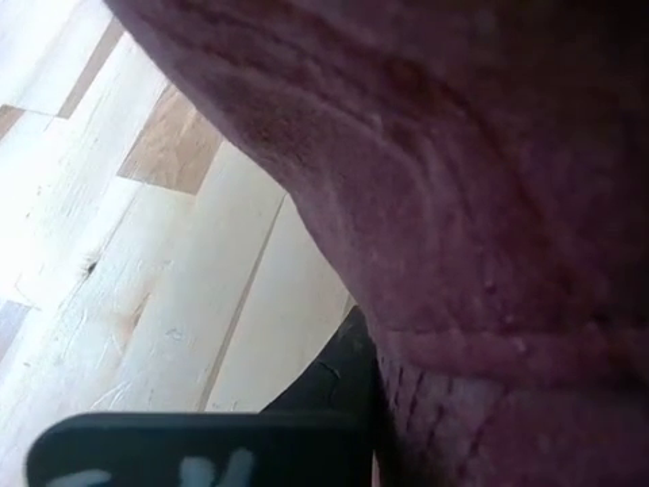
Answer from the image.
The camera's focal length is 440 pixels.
point x=248, y=271 range from camera (meters):
0.202
point x=125, y=336 depth (meters):
0.194
point x=288, y=295 vs point x=433, y=378 nearer:
point x=433, y=378
point x=172, y=273 vs point x=364, y=398 nearer camera:
point x=364, y=398
line length point x=172, y=273 to point x=433, y=378 (meters):
0.165
distance camera to point x=46, y=417 (meters):
0.183
